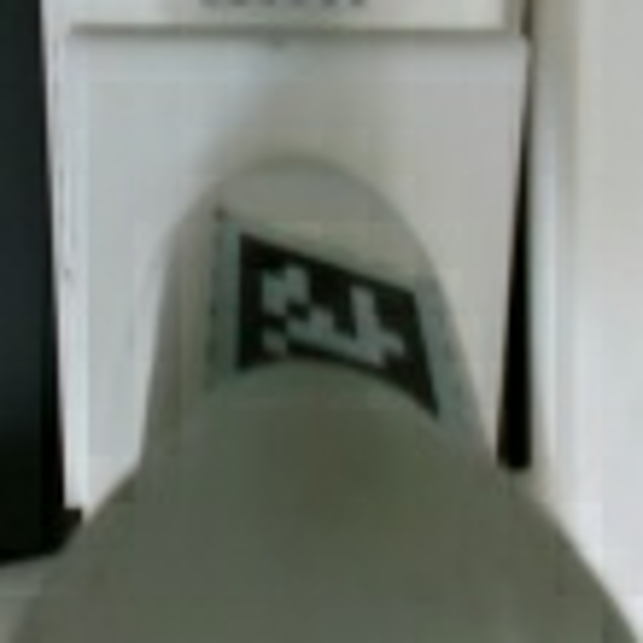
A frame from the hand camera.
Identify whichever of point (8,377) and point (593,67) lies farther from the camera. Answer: Point (8,377).
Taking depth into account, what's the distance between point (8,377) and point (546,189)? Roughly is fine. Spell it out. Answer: Four inches.
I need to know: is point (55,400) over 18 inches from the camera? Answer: No.
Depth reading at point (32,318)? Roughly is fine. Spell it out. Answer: Seven inches.
